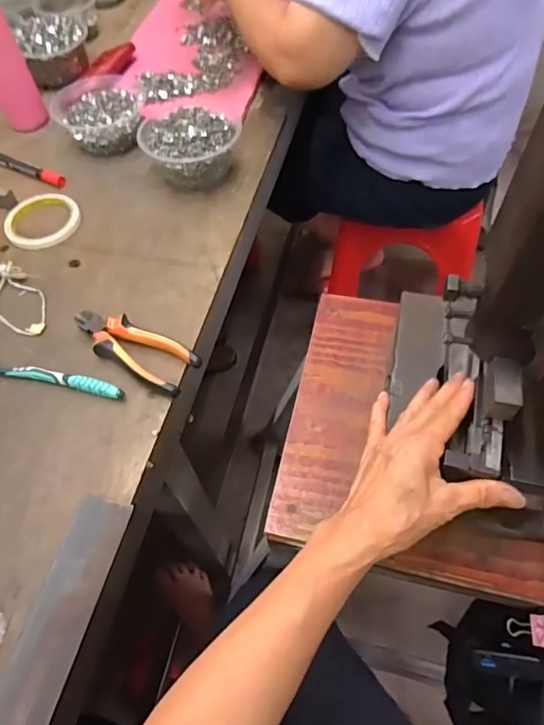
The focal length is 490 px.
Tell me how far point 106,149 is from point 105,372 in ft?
1.276

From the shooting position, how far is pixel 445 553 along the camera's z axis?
45.0 centimetres

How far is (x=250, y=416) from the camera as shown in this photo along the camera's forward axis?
113.3 cm

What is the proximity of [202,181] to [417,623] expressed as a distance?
88.3 centimetres

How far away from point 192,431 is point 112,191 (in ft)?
2.204

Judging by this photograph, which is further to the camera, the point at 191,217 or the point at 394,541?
the point at 191,217

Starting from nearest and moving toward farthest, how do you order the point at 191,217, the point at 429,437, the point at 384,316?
the point at 429,437 → the point at 384,316 → the point at 191,217

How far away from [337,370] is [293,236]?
0.852 meters

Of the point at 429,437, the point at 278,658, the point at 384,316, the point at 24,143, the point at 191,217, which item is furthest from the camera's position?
the point at 24,143

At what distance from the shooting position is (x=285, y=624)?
12.69 inches

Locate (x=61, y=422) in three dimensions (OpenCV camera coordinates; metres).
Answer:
(-0.213, 0.061, 0.500)

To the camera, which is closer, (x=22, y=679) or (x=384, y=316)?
(x=22, y=679)

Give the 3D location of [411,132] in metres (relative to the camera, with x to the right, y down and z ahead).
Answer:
(0.232, -0.383, 0.822)

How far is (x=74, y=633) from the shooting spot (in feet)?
1.278

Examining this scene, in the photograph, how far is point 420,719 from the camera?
89.4 centimetres

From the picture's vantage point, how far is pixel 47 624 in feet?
1.287

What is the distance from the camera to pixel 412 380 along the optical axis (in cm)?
45.7

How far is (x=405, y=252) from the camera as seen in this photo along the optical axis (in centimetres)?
147.3

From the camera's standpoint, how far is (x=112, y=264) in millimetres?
614

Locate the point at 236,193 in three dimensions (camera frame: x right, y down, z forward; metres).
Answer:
(-0.049, -0.232, 0.678)

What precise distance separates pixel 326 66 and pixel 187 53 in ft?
0.928

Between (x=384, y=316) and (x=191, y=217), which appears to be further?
(x=191, y=217)

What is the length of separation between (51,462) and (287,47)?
0.611 metres
